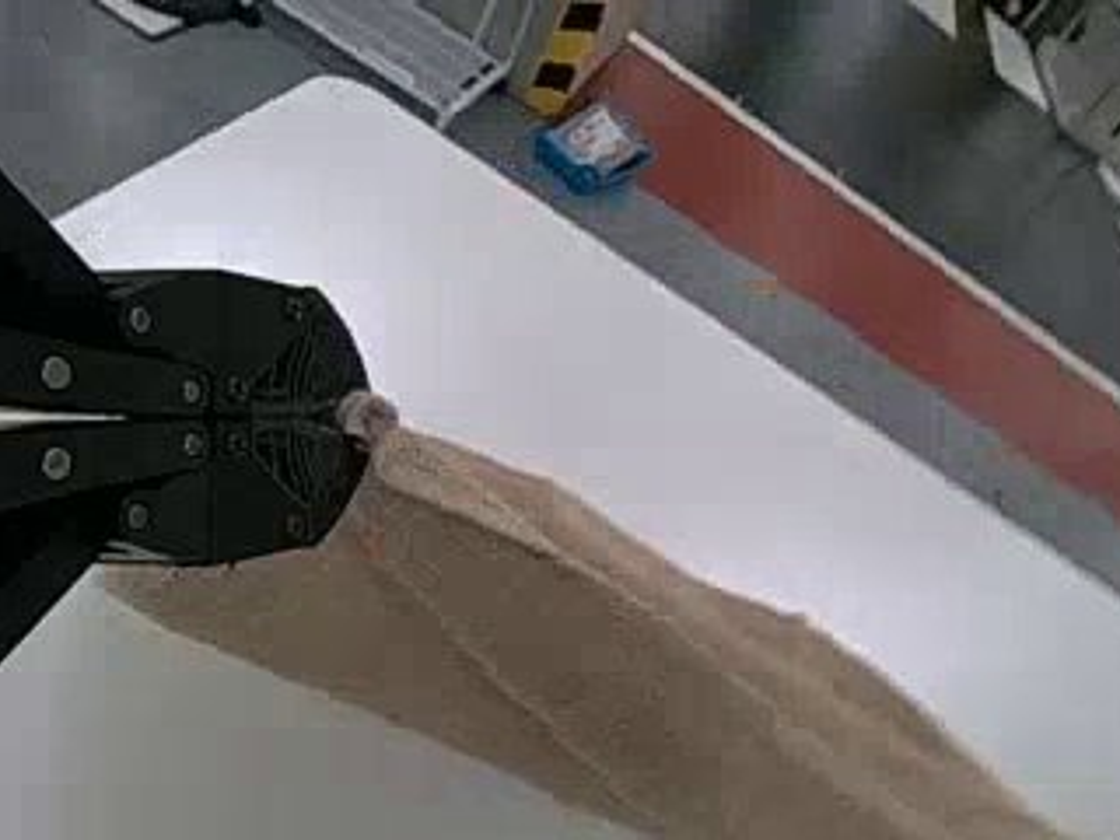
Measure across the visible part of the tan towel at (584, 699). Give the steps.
Actual size ≈ 13.1 cm
Edges: (546, 786), (649, 552)
Apparent size = √((649 − 546)² + (786 − 552)²) = 256 px
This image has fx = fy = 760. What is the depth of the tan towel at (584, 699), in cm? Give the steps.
Depth = focal length × actual size ÷ apparent size = 760 × 13.1 ÷ 256 = 38.9 cm
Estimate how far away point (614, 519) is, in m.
0.477
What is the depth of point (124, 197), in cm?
43.0
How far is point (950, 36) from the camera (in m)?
5.773
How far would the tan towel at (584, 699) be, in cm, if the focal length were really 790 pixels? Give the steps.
Depth = focal length × actual size ÷ apparent size = 790 × 13.1 ÷ 256 = 40.4 cm
